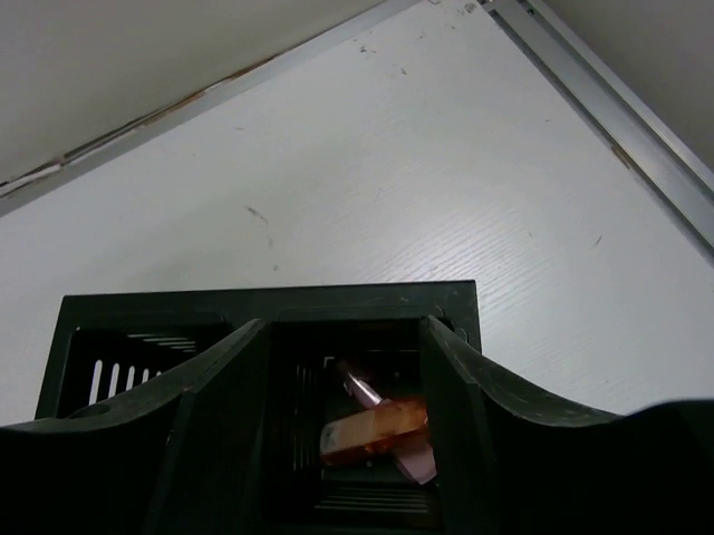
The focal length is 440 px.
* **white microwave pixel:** No white microwave in this image.
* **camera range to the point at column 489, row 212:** 0.325m.
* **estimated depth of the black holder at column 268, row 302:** 0.185m.
